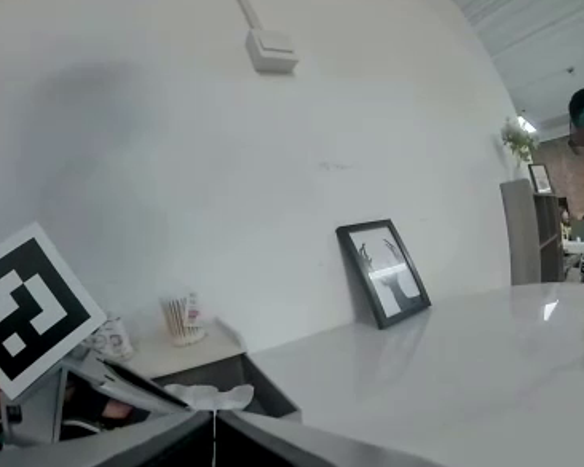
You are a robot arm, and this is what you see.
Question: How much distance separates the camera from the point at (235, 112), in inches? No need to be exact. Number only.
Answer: 17

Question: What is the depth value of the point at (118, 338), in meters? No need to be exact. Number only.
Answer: 0.23

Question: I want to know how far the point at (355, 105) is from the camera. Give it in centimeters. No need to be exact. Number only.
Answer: 59

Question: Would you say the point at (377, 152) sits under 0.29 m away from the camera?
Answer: Nope

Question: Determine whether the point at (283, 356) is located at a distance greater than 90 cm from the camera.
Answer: Nope

